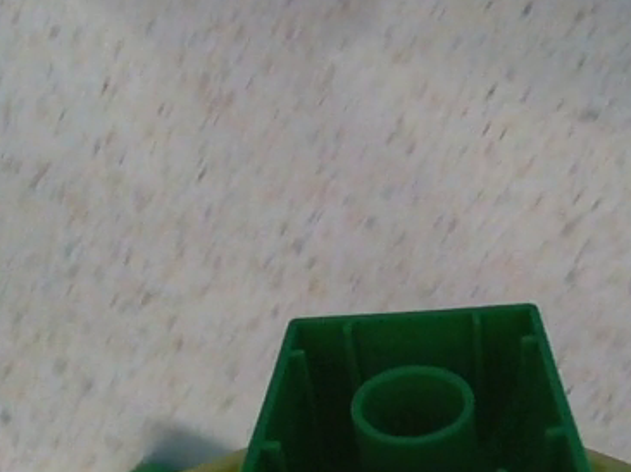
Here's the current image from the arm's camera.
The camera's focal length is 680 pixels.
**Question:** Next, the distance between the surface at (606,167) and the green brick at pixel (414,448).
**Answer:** Around 0.198 meters, point to point.

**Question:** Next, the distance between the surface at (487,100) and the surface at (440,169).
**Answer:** Around 0.032 meters, point to point.

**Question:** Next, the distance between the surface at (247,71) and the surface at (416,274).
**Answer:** Around 0.099 meters, point to point.

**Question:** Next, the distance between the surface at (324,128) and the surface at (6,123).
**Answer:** Around 0.119 meters, point to point.

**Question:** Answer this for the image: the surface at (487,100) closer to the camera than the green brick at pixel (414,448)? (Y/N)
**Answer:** N

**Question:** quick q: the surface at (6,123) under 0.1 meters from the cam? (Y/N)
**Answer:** N

